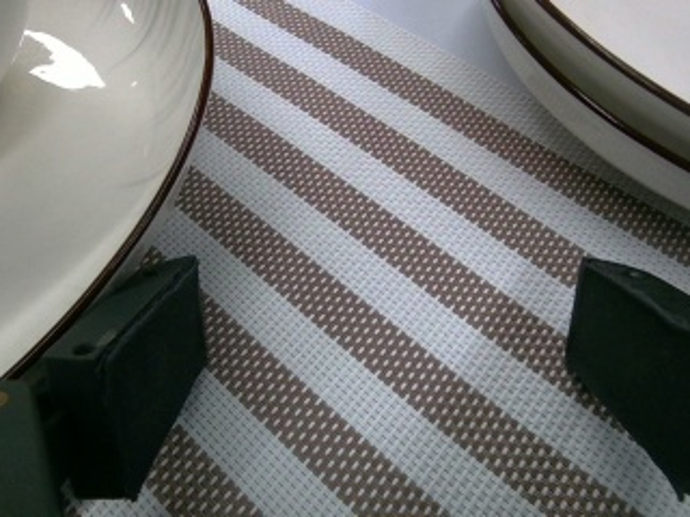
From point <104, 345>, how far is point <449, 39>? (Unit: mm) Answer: 137 mm.
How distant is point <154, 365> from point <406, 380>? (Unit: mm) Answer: 51 mm.
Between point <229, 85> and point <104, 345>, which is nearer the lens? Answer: Point <104, 345>.
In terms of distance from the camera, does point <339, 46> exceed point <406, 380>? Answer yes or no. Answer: Yes.
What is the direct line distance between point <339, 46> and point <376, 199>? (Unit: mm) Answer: 60 mm.
